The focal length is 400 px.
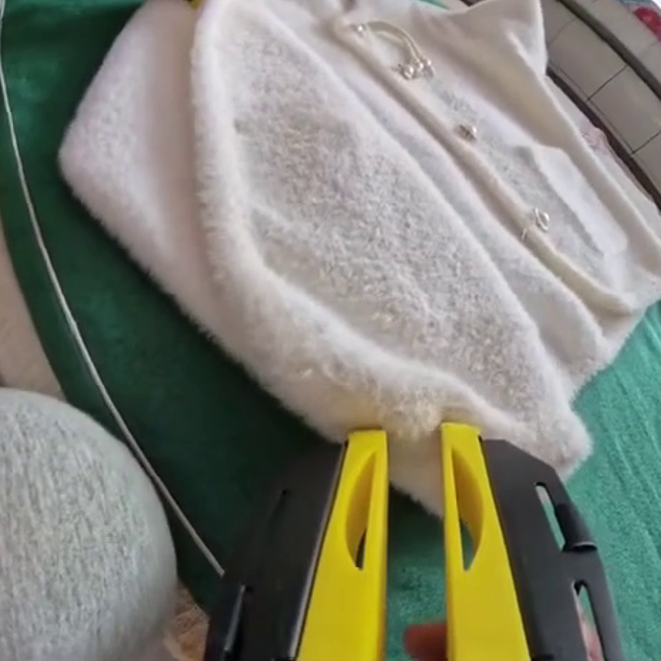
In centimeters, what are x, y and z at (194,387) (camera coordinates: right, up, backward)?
(-7.6, -2.8, -21.7)

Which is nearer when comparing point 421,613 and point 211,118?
point 421,613

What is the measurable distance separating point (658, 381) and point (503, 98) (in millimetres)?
464

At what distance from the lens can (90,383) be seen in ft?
0.67

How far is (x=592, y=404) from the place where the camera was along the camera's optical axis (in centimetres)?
32.3

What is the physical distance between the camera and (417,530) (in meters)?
0.22

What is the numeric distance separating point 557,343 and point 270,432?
0.24 metres

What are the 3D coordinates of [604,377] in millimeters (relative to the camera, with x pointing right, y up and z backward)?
(281, -35, -347)

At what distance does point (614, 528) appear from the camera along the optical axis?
0.27 metres

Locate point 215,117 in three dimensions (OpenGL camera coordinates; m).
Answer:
(-0.084, 0.150, -0.267)

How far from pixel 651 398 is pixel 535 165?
32.0cm

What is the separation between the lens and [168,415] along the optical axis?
0.21 meters

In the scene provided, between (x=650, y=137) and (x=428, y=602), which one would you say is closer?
(x=428, y=602)

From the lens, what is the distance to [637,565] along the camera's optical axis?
0.833 feet

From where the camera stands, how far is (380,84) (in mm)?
435

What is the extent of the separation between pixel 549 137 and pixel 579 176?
7.4 centimetres

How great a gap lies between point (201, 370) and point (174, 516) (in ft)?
0.26

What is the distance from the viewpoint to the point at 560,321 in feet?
1.00

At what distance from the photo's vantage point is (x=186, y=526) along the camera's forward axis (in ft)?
0.59

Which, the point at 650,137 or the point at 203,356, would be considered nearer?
the point at 203,356

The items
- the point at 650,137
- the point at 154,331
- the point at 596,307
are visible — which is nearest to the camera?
the point at 154,331

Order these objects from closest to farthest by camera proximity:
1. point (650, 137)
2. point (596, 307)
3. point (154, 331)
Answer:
point (154, 331), point (596, 307), point (650, 137)

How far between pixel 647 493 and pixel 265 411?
1.268 feet
